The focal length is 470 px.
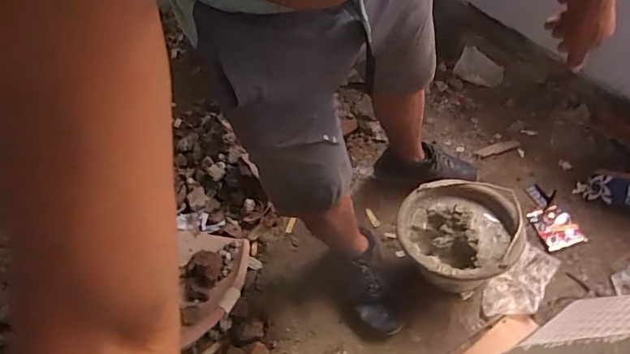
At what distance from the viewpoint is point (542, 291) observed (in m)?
1.030

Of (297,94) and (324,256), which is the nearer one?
(297,94)

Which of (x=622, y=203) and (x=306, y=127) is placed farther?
(x=622, y=203)

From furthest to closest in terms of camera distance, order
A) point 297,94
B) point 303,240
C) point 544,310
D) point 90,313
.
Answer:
point 303,240, point 544,310, point 297,94, point 90,313

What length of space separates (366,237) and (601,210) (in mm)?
568

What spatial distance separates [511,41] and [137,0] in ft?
4.917

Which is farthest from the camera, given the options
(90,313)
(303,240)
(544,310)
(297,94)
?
(303,240)

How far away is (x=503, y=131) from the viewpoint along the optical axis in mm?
1324

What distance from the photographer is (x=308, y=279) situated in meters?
1.132

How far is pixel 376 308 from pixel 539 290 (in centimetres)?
36.0

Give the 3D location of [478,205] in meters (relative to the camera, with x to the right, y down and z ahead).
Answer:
(0.357, 0.063, 1.028)

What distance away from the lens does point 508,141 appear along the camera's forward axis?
4.258ft

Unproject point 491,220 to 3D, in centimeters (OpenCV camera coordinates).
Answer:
(37.9, 9.3, 101.0)

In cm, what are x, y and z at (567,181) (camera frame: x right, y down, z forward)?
(64.0, 1.1, 119.2)

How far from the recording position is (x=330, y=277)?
1125 millimetres

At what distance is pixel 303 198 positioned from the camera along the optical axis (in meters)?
0.707

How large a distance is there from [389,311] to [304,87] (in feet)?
2.058

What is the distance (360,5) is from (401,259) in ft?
2.378

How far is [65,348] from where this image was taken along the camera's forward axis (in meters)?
0.240

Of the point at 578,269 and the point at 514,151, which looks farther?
the point at 514,151

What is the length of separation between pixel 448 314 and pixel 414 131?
407 mm

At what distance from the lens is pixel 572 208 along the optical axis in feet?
3.717

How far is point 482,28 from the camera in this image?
1.556 m
